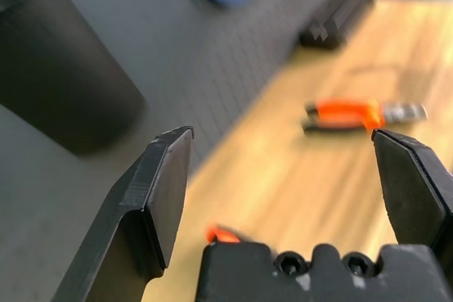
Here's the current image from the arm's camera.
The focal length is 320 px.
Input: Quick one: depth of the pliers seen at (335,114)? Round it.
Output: 45 cm.
